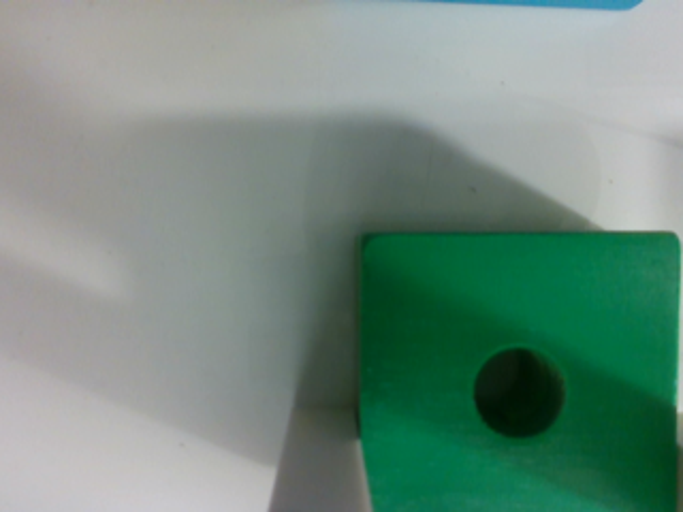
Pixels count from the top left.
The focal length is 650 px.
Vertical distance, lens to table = 15.2 centimetres
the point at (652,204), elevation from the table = 0.0 centimetres
